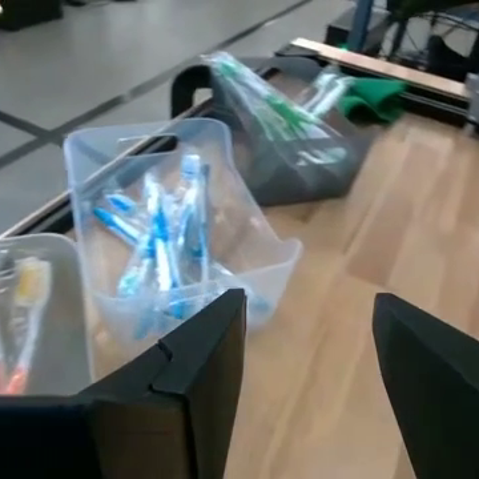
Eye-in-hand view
**Question:** how far left or right do the fingers have to go to be in line with the toothbrush seen at 35,268
I need it in m. A rough figure will do.
**Answer:** Left by 0.15 m

**Question:** Moving forward 0.08 m along where it's aimed, does the hand stay short of the toothbrush seen at 35,268? Yes or no?
**Answer:** Yes

